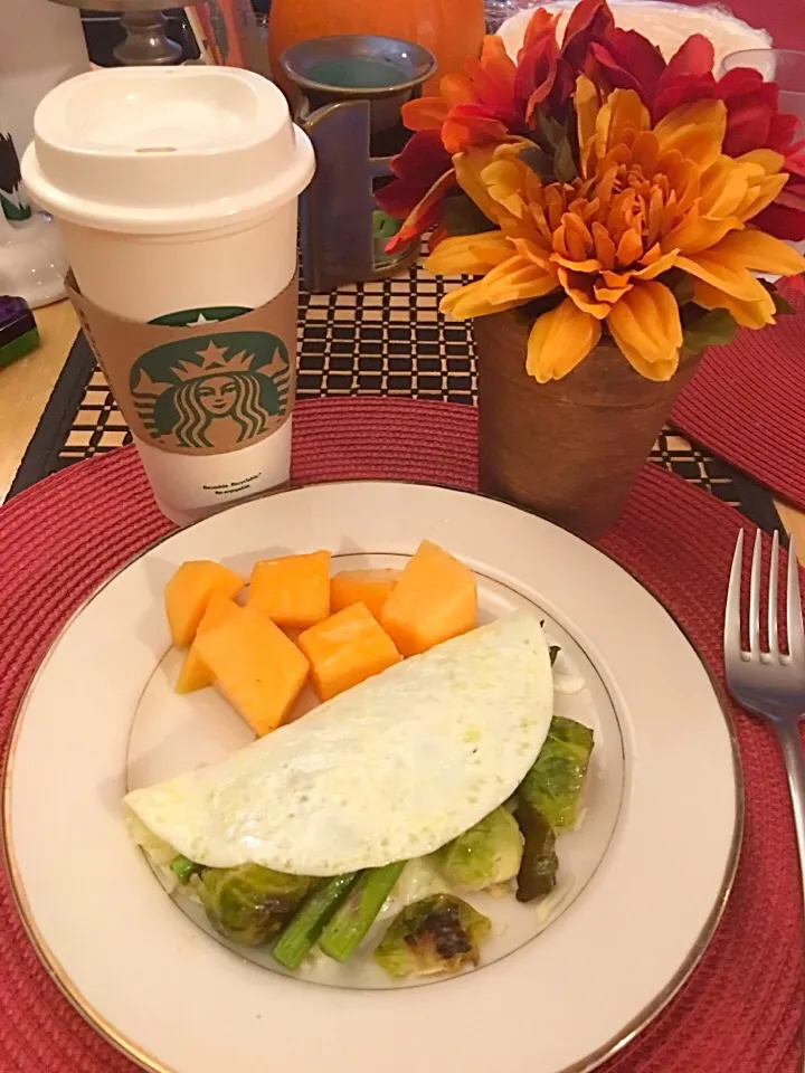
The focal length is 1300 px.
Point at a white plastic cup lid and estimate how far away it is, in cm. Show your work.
Pixel: (166, 149)
Edges: (25, 155), (311, 146)
Apparent span = sqrt((311 - 25)^2 + (155 - 146)^2) = 286 px
Actual span ≈ 9.2 cm
Depth = focal length * actual span / apparent span = 1300 * 9.2 / 286 = 41.8 cm
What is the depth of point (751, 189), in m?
0.390
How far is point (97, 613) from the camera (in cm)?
46.1
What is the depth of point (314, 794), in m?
0.419
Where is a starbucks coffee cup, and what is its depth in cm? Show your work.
Pixel: (183, 265)
Edges: (147, 67), (227, 503)
Apparent span = sqrt((227 - 147)^2 + (503 - 67)^2) = 443 px
Actual span ≈ 14.9 cm
Depth = focal length * actual span / apparent span = 1300 * 14.9 / 443 = 43.7 cm
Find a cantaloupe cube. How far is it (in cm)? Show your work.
Pixel: (254, 667)
Edges: (227, 619), (283, 718)
Apparent span = sqrt((283 - 227)^2 + (718 - 619)^2) = 114 px
Actual span ≈ 3.9 cm
Depth = focal length * actual span / apparent span = 1300 * 3.9 / 114 = 44.5 cm
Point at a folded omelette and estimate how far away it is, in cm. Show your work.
Pixel: (370, 766)
Edges: (145, 843), (551, 685)
Apparent span = sqrt((551 - 145)^2 + (843 - 685)^2) = 436 px
Actual span ≈ 14.2 cm
Depth = focal length * actual span / apparent span = 1300 * 14.2 / 436 = 42.3 cm
